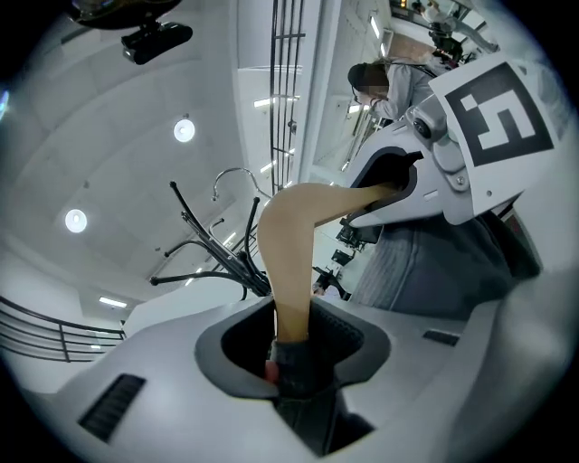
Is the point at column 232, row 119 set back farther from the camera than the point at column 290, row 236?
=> Yes
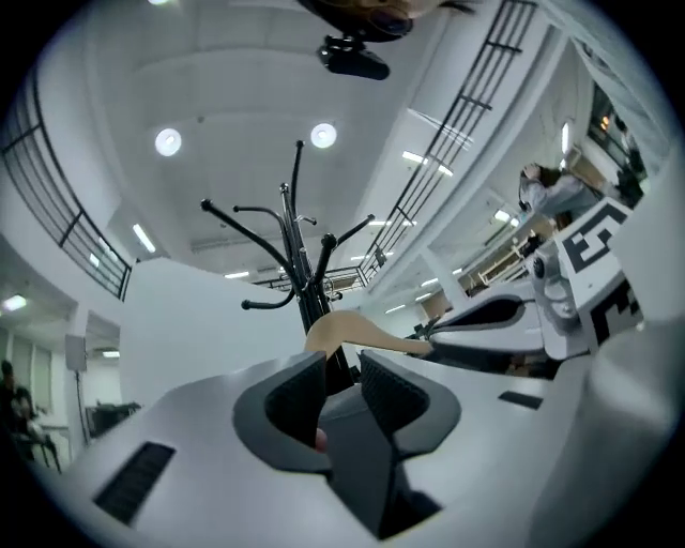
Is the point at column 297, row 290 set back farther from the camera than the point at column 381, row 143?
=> No
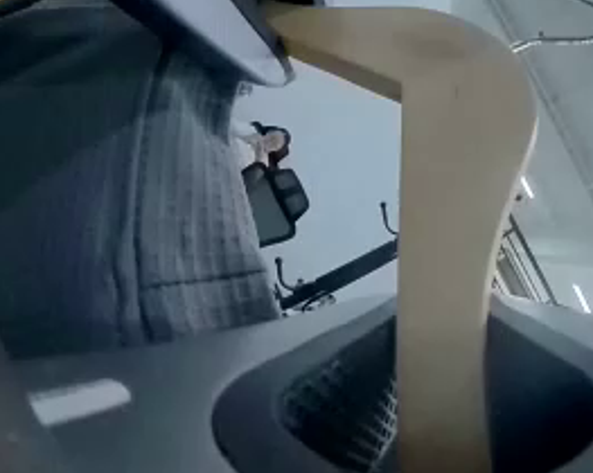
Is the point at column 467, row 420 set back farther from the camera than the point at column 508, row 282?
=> No
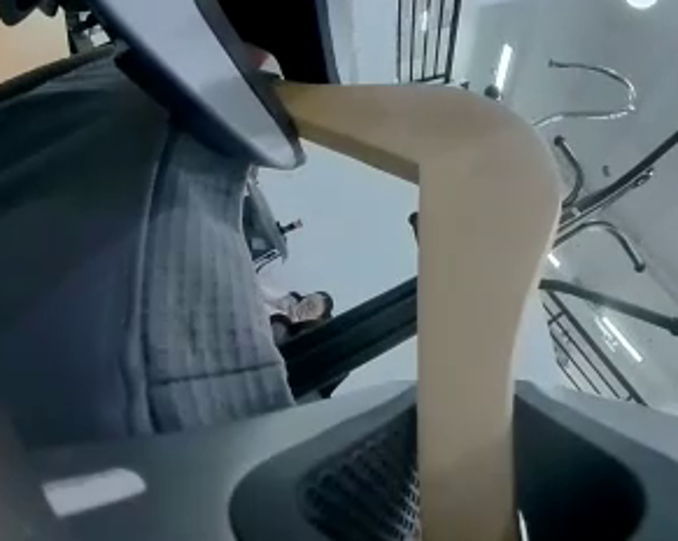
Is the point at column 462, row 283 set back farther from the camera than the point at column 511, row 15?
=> No
